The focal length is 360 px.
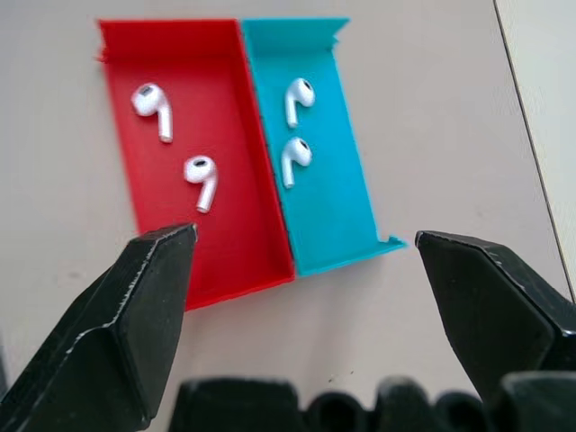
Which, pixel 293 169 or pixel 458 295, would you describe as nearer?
pixel 458 295

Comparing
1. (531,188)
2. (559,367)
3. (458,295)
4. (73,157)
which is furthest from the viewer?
(531,188)

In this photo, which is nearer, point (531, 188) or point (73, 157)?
point (73, 157)

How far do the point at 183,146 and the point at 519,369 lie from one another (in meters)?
0.186

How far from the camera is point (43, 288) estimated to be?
0.580ft

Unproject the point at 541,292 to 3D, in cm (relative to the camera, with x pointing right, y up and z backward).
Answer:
(4.7, -1.4, -6.5)

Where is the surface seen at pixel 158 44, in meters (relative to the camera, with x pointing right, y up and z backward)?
(-0.069, 0.094, -0.194)

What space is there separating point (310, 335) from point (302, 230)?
0.062 meters

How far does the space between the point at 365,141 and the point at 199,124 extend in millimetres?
110

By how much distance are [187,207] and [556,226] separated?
28.5 centimetres

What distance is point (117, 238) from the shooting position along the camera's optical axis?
7.50 inches

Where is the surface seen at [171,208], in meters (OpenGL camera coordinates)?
(-0.063, 0.004, -0.199)

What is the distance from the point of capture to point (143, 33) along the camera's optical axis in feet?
0.603

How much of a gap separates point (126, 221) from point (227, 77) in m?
0.104

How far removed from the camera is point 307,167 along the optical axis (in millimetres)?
227

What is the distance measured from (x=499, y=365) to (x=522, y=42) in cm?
33.2

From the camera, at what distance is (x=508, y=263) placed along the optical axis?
7.1 centimetres

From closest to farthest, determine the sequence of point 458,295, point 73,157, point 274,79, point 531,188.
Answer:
point 458,295 < point 73,157 < point 274,79 < point 531,188

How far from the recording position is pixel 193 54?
0.210 meters

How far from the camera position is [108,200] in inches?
7.55

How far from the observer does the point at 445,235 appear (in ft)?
0.312

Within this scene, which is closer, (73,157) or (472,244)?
(472,244)

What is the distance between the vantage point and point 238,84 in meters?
0.208
